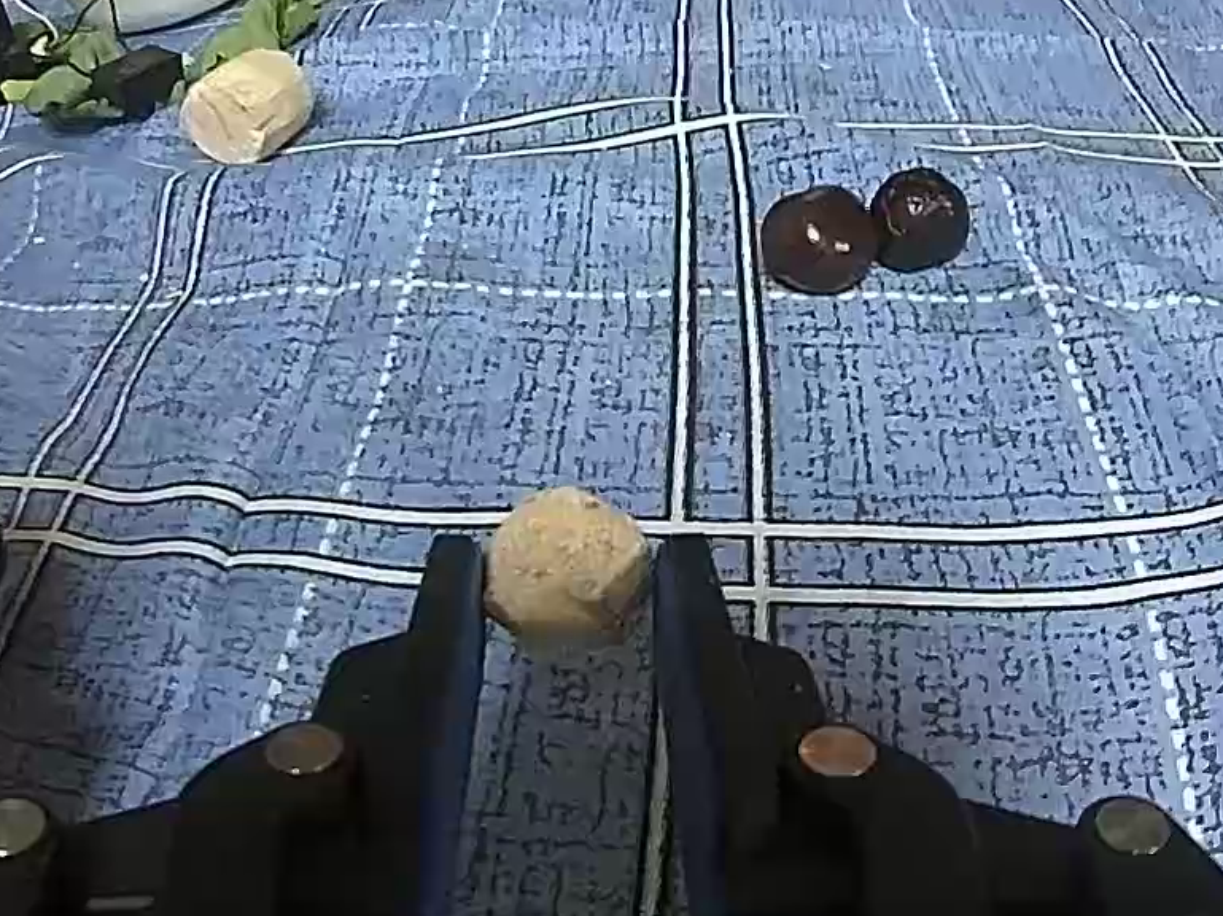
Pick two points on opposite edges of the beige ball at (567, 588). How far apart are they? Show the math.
Actual size ≈ 2.0 cm
Endpoints: (567, 487), (567, 649)
Apparent size = 649 − 487 = 162 px
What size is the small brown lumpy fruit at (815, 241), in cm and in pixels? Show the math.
Actual size ≈ 2.8 cm
Endpoints: (762, 250), (877, 231)
Apparent size = √((877 − 762)² + (250 − 231)²) = 117 px
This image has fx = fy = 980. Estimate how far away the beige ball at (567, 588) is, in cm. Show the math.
Distance from the camera = focal length × actual size / apparent size = 980 × 2.0 / 162 = 12.1 cm
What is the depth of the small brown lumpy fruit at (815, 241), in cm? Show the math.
Distance from the camera = focal length × actual size / apparent size = 980 × 2.8 / 117 = 23.5 cm
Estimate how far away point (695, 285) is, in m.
0.235
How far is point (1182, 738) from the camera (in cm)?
12.7
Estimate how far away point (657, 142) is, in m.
0.285
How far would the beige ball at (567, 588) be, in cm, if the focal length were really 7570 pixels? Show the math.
Distance from the camera = focal length × actual size / apparent size = 7570 × 2.0 / 162 = 93.5 cm
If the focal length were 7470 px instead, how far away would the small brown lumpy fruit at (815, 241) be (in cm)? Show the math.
Distance from the camera = focal length × actual size / apparent size = 7470 × 2.8 / 117 = 178.8 cm
